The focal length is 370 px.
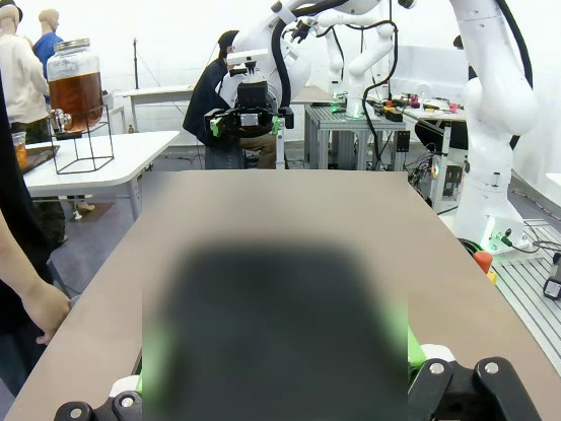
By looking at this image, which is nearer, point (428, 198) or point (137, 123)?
point (428, 198)

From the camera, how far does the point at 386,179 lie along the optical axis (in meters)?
0.878

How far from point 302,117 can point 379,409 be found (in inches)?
140.81

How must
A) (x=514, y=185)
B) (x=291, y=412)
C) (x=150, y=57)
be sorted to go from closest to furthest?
(x=291, y=412), (x=514, y=185), (x=150, y=57)

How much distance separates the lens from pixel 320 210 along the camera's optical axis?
70.5cm

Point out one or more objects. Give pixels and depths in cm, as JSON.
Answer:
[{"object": "jar", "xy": [75, 84], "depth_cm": 82.2}]

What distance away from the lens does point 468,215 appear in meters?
0.789

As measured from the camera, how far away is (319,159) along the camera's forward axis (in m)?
2.550

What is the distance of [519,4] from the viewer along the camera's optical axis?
261.3 centimetres

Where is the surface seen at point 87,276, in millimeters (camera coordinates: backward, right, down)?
(-1959, -1154, 386)

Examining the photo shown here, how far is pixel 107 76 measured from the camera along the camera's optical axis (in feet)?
12.366

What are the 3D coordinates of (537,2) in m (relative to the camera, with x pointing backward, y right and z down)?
(-2.351, 2.333, -1.924)

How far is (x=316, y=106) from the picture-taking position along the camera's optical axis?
2.856m

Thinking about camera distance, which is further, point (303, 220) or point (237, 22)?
point (237, 22)

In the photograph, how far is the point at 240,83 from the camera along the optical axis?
25.23 inches

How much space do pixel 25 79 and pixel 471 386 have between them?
7.722ft

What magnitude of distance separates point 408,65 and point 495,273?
7.345 feet

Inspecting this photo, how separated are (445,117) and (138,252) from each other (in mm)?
2292
